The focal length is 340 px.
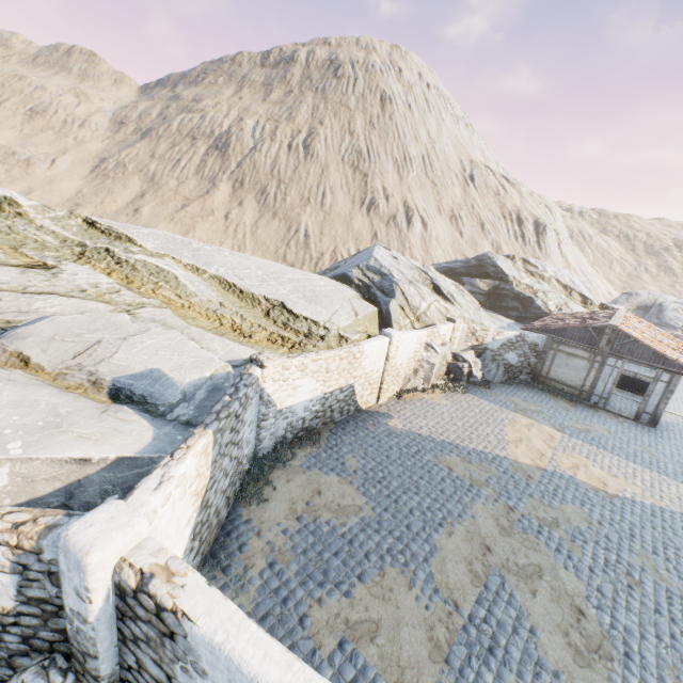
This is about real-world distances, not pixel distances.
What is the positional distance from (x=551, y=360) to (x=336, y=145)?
51296 millimetres

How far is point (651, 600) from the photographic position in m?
7.88

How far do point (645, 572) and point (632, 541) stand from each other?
1.09m

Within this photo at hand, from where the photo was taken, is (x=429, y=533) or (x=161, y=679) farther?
(x=429, y=533)

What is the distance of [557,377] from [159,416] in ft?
67.0

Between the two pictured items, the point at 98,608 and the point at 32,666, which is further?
the point at 32,666

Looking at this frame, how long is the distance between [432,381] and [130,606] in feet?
50.5

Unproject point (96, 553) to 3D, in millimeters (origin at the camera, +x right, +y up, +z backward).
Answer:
(-2622, -2268, -3656)

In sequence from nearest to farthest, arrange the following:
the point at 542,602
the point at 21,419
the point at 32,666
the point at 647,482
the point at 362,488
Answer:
the point at 32,666 → the point at 21,419 → the point at 542,602 → the point at 362,488 → the point at 647,482

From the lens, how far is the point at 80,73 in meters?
78.6

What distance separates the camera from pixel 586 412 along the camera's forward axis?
1772 centimetres

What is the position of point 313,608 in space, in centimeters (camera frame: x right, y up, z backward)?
(-54, -512, -654)

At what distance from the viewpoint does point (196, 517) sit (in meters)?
6.28

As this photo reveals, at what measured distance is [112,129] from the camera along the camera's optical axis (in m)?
61.1

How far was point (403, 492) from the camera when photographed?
9.95 metres

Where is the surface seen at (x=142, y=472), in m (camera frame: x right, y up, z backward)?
(-3.64, -2.39, -6.25)

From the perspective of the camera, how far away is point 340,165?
54.3 m

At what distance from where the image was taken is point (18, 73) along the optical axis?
2837 inches

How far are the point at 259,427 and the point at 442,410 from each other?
8.84 meters

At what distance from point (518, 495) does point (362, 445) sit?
5062 millimetres

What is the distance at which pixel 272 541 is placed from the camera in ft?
25.5

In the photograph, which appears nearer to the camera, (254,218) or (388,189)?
(254,218)

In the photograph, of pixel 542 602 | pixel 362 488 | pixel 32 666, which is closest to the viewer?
pixel 32 666
